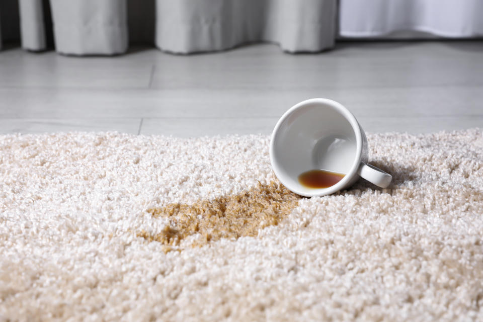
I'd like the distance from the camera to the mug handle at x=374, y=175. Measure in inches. 23.2 inches
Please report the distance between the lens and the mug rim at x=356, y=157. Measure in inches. 23.4 inches
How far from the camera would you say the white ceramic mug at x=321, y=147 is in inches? 25.8 inches
